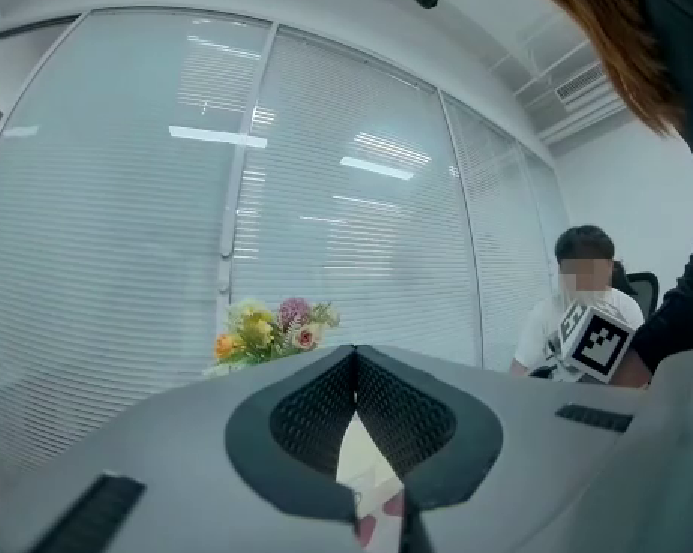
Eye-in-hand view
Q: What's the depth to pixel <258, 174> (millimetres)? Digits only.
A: 654
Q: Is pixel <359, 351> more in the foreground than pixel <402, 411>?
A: no
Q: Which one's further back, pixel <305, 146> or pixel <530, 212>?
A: pixel <530, 212>
